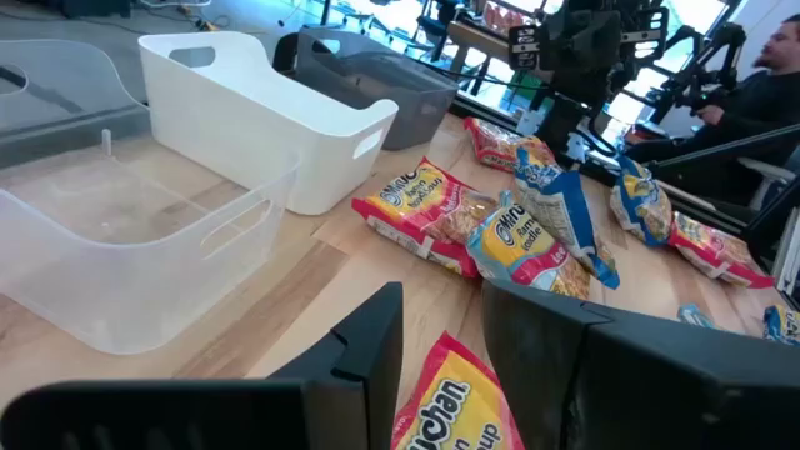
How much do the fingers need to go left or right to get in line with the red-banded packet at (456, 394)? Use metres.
That's 0.016 metres to the right.
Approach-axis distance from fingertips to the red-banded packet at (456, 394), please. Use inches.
I'd say 2.7 inches.
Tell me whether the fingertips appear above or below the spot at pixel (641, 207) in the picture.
In the picture, the fingertips are below the spot at pixel (641, 207).
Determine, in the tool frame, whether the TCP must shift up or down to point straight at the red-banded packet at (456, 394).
Shift down.
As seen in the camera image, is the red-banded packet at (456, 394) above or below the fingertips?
The red-banded packet at (456, 394) appears below the fingertips in the camera image.
